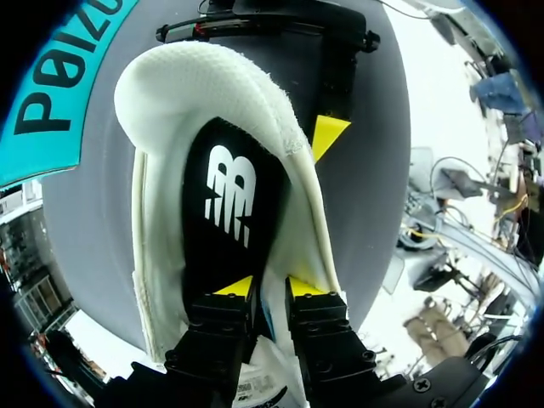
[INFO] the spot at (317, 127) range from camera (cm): 9
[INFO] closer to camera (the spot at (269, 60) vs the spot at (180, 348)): spot at (180, 348)
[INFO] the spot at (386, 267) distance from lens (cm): 16
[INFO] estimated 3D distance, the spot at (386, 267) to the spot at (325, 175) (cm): 13
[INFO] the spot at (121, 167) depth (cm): 13
